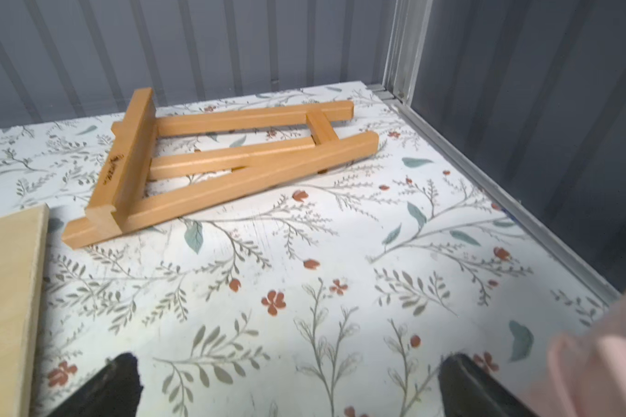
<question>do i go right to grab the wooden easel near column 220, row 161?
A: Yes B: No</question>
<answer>B</answer>
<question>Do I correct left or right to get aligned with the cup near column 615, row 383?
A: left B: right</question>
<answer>B</answer>
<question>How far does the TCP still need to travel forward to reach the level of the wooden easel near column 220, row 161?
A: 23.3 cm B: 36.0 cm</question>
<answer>A</answer>
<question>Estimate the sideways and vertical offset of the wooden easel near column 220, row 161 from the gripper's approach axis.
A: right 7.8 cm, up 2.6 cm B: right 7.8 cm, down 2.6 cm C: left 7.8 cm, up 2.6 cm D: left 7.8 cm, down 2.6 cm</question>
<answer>D</answer>
